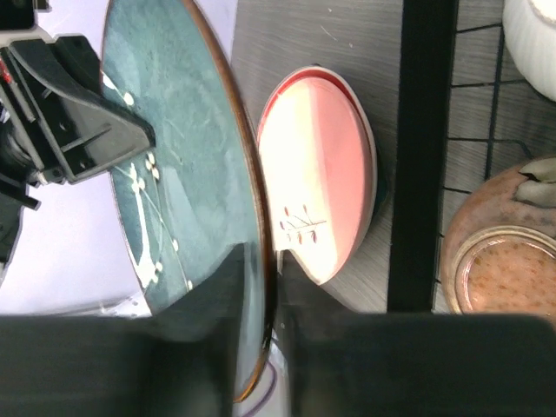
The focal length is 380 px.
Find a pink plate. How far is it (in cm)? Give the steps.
Pixel: (314, 134)
Edges: (303, 67), (337, 271)
Span in the image = √((337 − 303)² + (271 − 67)²) = 207 px
Real span ≈ 20.7 cm
Depth = focal length × real span ÷ span in the image = 380 × 20.7 ÷ 207 = 38.0 cm
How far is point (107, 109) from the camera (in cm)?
23.9
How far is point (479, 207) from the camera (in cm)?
19.2
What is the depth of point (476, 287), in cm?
18.6
